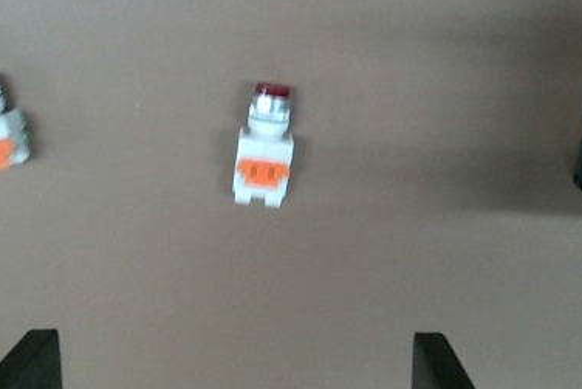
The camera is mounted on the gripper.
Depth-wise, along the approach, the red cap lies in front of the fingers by 251 mm.
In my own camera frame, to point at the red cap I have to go up.
